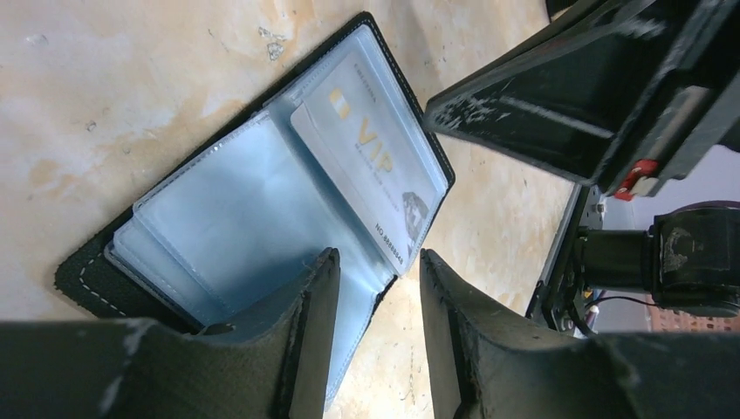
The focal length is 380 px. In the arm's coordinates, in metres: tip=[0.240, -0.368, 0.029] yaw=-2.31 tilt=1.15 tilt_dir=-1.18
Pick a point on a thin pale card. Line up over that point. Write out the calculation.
Thin pale card: at (352, 134)
Going straight down, the gripper lands at: (355, 257)
Error right in the picture ~ -0.008 m
Error up in the picture ~ 0.050 m
Picture right, in the arm's axes = (cos(yaw), sin(yaw)) = (cos(-2.31), sin(-2.31)) = (-0.674, -0.739)
Picture up, in the arm's axes = (-sin(yaw), cos(yaw)) = (0.739, -0.674)
Move = error right * picture right + error up * picture up = -0.008 * (-0.674, -0.739) + 0.050 * (0.739, -0.674) = (0.042, -0.028) m
New position = tip + move = (0.240, -0.368) + (0.042, -0.028) = (0.282, -0.396) m
Length of the move = sqrt(0.042**2 + (-0.028)**2) = 0.050 m
Lined up before the move (within 0.02 m)? 0.050 >= 0.02, so no
